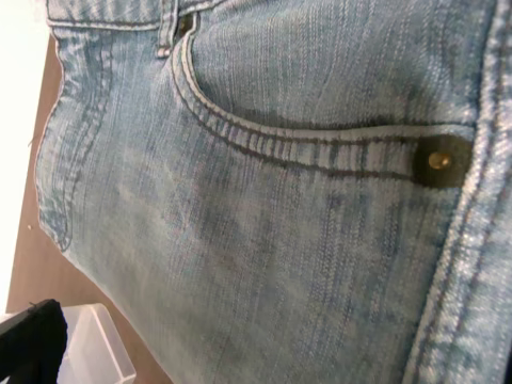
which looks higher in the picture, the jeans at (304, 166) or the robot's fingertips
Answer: the jeans at (304, 166)
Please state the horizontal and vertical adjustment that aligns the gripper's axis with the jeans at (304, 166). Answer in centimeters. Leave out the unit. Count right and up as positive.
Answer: 2.0, 3.9
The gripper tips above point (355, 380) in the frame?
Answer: yes
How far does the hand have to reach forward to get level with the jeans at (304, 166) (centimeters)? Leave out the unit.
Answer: 1.4
